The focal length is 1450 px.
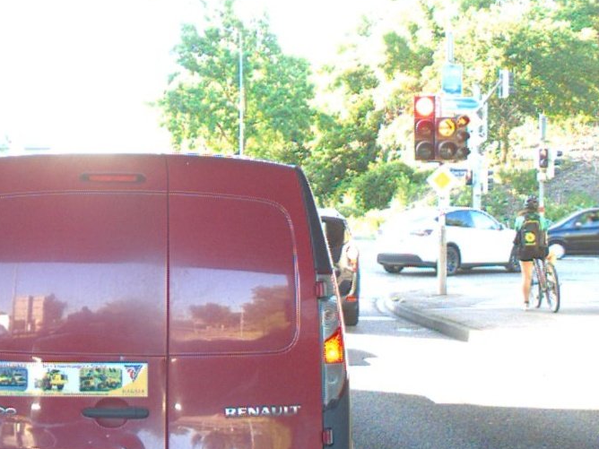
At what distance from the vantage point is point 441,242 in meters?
36.1

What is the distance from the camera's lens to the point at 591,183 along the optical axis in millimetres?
69876

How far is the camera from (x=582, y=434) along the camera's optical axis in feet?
36.2

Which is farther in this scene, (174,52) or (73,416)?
(174,52)

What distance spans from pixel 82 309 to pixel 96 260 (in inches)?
6.8

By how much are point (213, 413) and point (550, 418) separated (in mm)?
7307

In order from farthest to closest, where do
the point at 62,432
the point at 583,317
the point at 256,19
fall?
the point at 256,19
the point at 583,317
the point at 62,432

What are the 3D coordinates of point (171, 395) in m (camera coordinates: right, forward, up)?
(-0.45, 5.04, -0.57)

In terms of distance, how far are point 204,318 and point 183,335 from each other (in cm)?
9

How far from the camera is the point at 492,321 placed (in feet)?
66.2

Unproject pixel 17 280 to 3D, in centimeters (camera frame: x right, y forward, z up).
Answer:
(-99, 501, -19)

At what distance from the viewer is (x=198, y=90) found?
2886 inches

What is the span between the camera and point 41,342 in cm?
497

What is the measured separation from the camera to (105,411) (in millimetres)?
4984

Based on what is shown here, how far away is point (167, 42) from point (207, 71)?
4007 mm

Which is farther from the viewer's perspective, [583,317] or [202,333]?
[583,317]

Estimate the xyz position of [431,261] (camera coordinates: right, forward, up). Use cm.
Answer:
(318, 3583, -86)

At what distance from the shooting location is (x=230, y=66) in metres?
71.1

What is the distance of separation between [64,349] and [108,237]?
40 centimetres

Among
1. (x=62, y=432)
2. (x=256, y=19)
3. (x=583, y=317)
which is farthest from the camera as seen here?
(x=256, y=19)

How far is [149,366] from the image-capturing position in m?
5.04

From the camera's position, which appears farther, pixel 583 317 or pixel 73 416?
pixel 583 317

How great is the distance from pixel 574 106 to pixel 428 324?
53963mm
